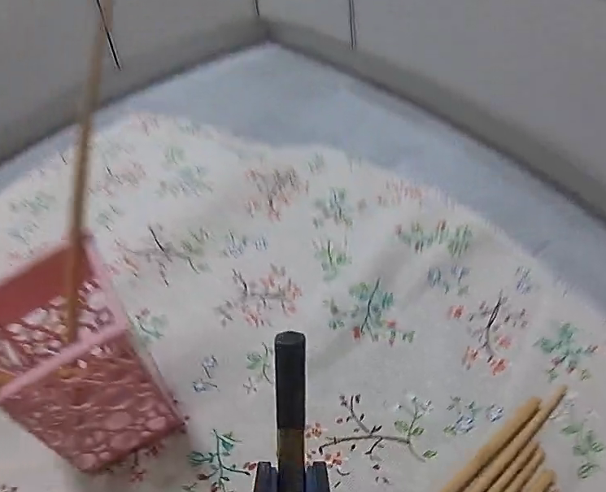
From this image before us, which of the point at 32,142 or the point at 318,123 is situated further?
the point at 32,142

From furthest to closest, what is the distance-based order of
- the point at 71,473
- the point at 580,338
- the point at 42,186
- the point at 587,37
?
the point at 587,37, the point at 42,186, the point at 580,338, the point at 71,473

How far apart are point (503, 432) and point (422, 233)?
0.155 metres

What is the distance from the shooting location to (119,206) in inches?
16.14

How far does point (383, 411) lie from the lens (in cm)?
26.3

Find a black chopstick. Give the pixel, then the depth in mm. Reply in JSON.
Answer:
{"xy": [290, 392], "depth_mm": 97}

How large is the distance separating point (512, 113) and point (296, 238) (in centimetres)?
60.3

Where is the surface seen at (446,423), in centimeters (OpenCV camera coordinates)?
(8.0, 9.4, 25.4)

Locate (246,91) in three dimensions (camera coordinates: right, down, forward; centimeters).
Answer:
(-12.8, -36.8, 114.2)

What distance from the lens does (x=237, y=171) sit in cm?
41.6

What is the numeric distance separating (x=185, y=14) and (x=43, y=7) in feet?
1.195

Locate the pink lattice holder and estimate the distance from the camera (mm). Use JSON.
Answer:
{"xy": [76, 376], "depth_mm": 198}

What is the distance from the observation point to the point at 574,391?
25.8cm

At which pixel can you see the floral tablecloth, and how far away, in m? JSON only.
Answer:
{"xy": [376, 246], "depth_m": 0.347}

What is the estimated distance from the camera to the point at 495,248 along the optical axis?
34.3cm

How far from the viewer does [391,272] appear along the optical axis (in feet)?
1.080

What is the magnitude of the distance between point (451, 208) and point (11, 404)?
31.6 centimetres

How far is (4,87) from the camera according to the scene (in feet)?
3.233

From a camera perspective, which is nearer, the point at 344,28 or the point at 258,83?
the point at 344,28

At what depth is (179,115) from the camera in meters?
1.100
